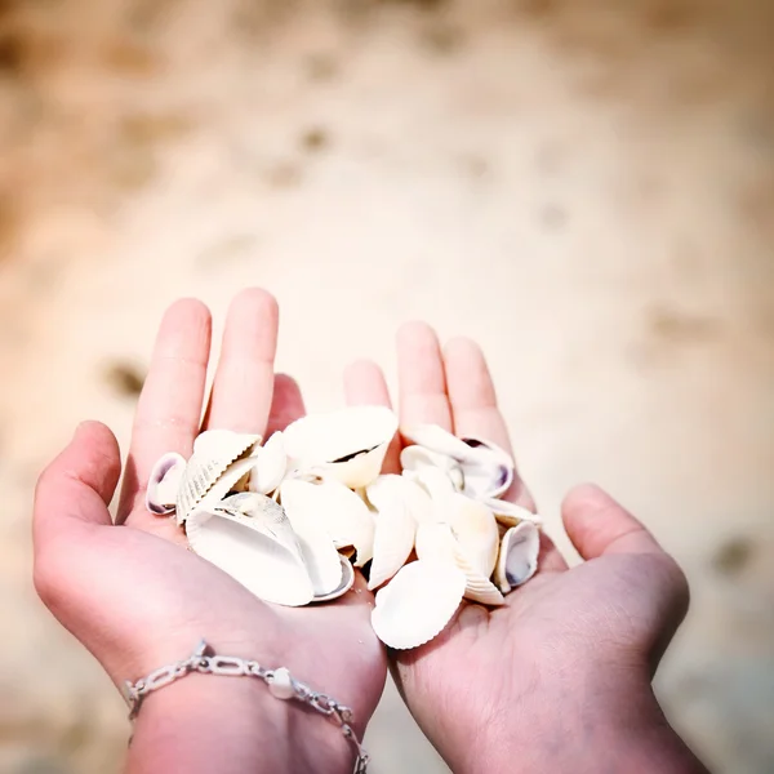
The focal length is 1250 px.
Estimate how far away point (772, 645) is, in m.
0.57
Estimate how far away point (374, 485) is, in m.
0.48
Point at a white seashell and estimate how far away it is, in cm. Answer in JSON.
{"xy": [249, 556], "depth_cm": 42.6}
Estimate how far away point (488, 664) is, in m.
0.42
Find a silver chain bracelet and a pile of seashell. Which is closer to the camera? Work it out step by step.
Silver chain bracelet: pixel (247, 668), depth ~ 37.8 cm
Pile of seashell: pixel (355, 515), depth ~ 45.4 cm
Compare the depths: 37.8 < 45.4
Closer to the camera: silver chain bracelet
